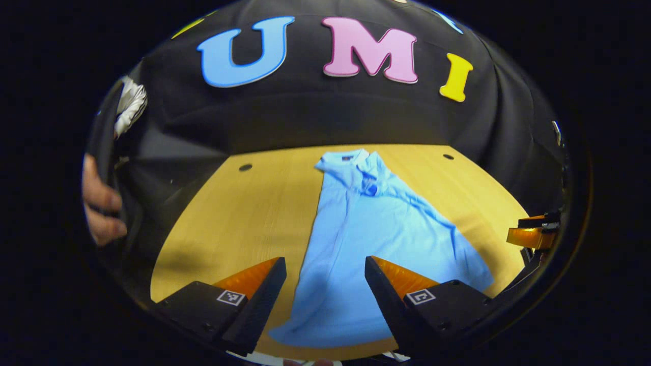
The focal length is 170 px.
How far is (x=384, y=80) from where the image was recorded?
1.451ft

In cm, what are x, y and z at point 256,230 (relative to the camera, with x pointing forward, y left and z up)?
(30.6, 14.3, -10.9)

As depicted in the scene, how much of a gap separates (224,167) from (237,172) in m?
0.103

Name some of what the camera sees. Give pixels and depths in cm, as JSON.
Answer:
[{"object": "wooden table", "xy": [244, 214], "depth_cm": 34.8}, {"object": "light blue polo shirt", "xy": [367, 239], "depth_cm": 27.3}]

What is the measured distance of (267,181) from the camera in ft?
1.530

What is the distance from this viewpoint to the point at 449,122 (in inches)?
22.80

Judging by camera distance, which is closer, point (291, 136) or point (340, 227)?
point (340, 227)

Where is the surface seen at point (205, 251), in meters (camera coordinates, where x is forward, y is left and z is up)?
(0.244, 0.252, -0.160)

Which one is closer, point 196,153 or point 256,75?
point 256,75

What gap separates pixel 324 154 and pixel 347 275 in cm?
45.9

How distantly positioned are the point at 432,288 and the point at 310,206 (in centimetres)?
32.2

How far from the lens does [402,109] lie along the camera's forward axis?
537 millimetres

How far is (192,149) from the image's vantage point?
503mm

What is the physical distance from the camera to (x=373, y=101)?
508 mm

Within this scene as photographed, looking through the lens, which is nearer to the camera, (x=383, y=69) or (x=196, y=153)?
(x=383, y=69)

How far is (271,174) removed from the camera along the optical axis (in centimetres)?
50.1

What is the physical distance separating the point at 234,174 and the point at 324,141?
370 mm

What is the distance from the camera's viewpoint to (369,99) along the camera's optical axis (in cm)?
50.2
